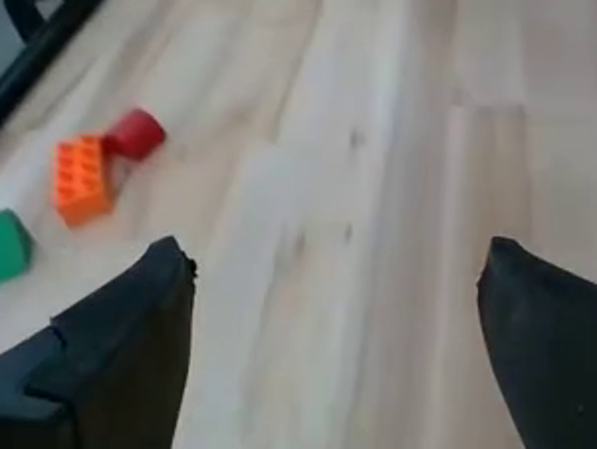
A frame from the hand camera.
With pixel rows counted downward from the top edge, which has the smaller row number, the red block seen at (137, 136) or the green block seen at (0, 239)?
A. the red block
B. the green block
A.
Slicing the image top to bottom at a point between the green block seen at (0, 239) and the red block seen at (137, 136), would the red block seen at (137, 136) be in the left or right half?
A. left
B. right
B.
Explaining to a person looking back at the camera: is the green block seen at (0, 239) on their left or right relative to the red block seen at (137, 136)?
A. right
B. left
A.
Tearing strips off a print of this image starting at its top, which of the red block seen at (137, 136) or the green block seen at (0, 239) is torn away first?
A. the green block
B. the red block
B.
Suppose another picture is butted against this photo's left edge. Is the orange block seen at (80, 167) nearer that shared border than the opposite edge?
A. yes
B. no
A.
